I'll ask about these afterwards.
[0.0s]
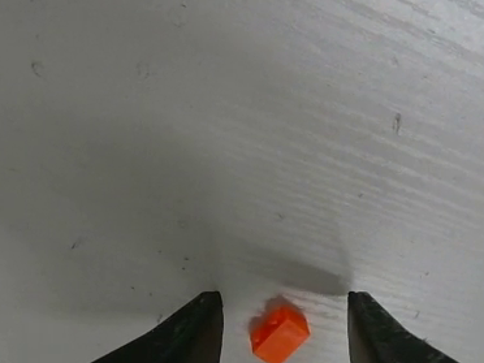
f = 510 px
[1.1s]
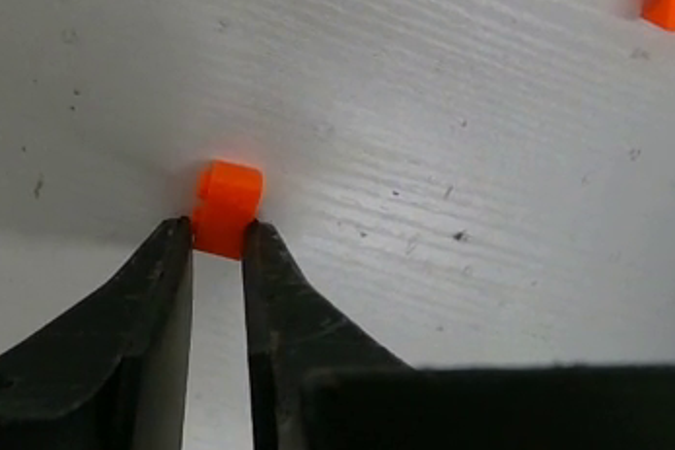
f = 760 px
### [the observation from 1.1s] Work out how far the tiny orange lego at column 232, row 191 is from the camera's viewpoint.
14.4 centimetres

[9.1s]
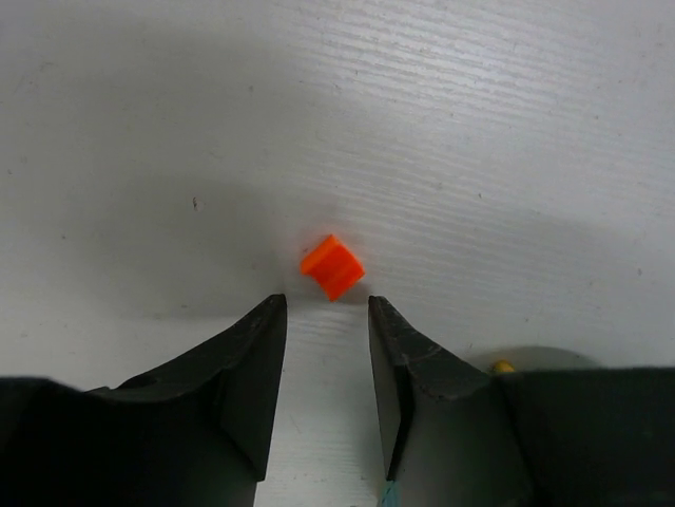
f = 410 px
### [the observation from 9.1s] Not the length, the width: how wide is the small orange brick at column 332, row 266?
1.9 centimetres

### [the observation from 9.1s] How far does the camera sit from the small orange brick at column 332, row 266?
14.2 centimetres

